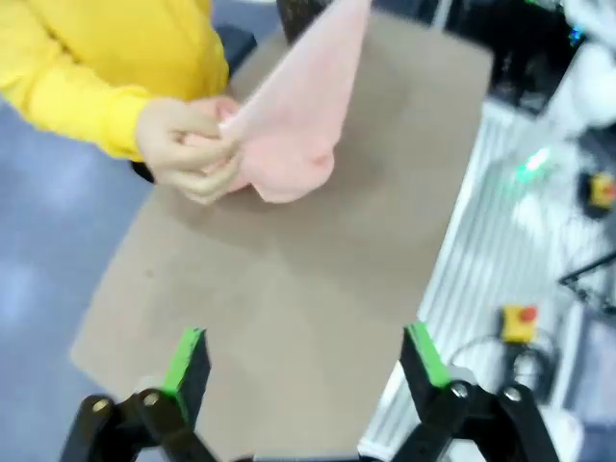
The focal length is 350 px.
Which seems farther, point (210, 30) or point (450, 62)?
point (450, 62)

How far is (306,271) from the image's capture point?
25.23 inches

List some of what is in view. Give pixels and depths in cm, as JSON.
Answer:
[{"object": "red button", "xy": [526, 315], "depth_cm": 63.6}]

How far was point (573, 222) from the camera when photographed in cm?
78.5

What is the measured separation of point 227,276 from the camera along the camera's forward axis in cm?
64.2

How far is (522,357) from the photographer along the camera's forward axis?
2.231ft

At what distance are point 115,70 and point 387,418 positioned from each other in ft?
2.924

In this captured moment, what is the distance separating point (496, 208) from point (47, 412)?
2215mm

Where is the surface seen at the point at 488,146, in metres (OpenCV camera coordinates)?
(0.513, -0.254, 0.875)

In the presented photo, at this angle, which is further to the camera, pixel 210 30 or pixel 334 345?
pixel 210 30

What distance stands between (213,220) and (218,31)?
1.325 m

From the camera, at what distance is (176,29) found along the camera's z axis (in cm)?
56.5

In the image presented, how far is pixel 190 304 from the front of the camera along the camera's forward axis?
2.058 ft

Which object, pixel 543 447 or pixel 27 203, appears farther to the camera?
pixel 27 203

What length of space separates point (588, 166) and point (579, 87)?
1.206 feet

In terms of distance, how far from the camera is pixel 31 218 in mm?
1674

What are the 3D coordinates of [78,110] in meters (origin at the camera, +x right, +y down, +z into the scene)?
(-0.332, -0.183, 0.408)

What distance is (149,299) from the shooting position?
632mm
